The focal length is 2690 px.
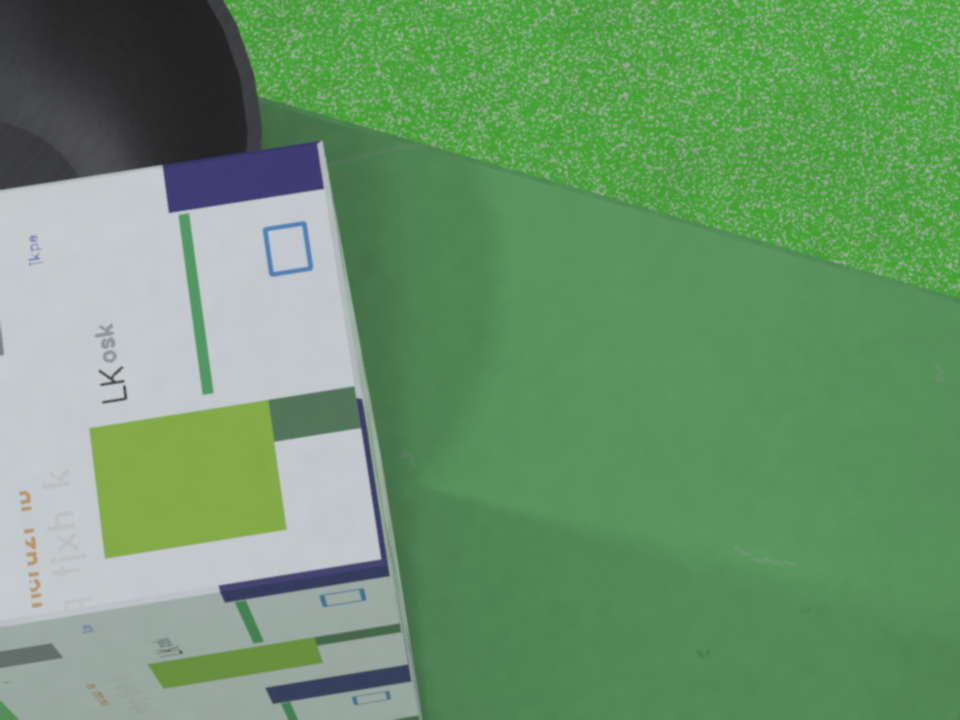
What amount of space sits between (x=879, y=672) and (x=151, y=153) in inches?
7.63

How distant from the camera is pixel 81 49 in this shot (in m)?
0.597

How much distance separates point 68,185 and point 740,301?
225 mm

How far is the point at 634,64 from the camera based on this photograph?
148.5 cm

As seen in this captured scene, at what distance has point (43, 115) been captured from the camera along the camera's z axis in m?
0.603

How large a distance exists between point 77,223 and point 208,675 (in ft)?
0.263

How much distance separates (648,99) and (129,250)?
43.24 inches

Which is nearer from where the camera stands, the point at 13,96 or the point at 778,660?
the point at 778,660

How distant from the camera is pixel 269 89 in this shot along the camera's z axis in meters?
1.484

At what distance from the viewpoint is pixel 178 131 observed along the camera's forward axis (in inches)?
23.05

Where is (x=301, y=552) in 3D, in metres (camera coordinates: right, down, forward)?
(-0.025, 0.027, 0.383)

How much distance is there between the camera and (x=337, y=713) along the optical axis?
18.83 inches

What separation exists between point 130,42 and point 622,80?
0.910 meters

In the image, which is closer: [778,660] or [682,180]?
[778,660]

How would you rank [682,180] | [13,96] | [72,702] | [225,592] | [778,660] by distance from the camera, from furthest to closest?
[682,180]
[13,96]
[778,660]
[72,702]
[225,592]

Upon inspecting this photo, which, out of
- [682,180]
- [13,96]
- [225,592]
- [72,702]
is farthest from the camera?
[682,180]

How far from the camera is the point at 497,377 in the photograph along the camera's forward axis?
58.7 cm

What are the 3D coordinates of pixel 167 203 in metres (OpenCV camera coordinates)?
(-0.047, -0.023, 0.400)

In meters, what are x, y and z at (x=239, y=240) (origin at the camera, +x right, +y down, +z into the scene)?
(-0.036, -0.018, 0.398)

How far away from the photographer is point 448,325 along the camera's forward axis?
59.1 centimetres

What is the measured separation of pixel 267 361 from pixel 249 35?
1.122 m

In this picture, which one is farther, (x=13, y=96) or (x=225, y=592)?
(x=13, y=96)

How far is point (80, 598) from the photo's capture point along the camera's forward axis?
0.381 meters
